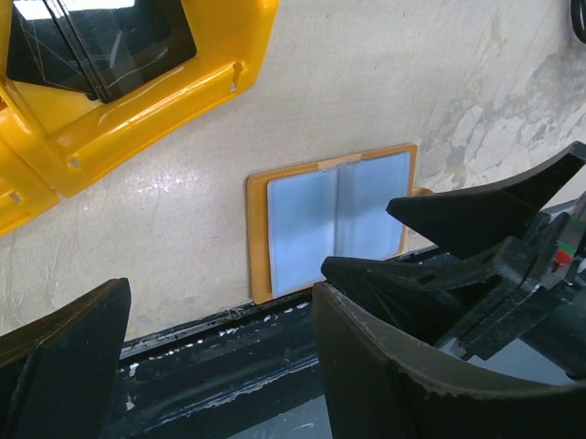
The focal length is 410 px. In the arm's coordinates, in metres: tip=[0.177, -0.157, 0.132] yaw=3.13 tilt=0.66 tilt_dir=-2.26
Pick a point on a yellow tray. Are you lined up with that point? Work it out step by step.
Yellow tray: at (145, 94)
Going straight down, the gripper lands at: (137, 198)
Gap right in the picture ≈ 0.001 m
Gap up in the picture ≈ 0.063 m
Picture right, in the arm's axes = (cos(yaw), sin(yaw)) = (cos(3.13), sin(3.13)) = (-1.000, 0.012)
Picture up, in the arm's axes = (-sin(yaw), cos(yaw)) = (-0.012, -1.000)
Move = gap right × picture right + gap up × picture up = 0.001 × (-1.000, 0.012) + 0.063 × (-0.012, -1.000) = (-0.002, -0.063) m
New position = tip + move = (0.177, -0.157) + (-0.002, -0.063) = (0.175, -0.220) m
Distance to move = √((-0.002)² + (-0.063)²) = 0.063 m
Lined up (within 0.02 m)? 0.063 ≥ 0.02, so no
